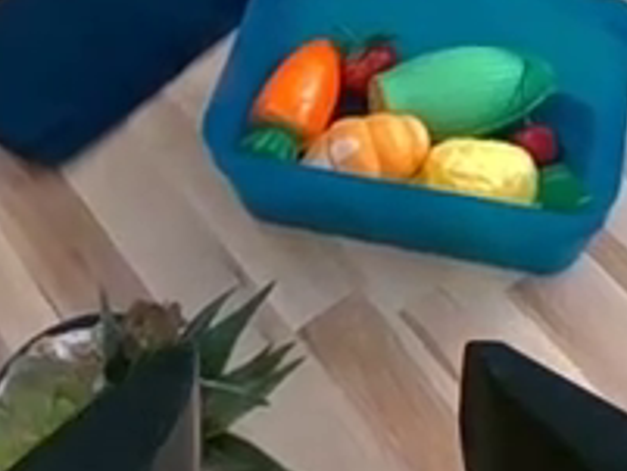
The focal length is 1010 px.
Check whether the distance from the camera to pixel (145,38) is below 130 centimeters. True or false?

True

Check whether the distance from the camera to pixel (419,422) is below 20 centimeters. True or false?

False

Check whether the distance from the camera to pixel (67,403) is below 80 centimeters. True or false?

True

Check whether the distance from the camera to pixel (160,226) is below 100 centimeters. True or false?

True

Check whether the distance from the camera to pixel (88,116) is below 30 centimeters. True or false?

False

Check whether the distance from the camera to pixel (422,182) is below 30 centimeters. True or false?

False

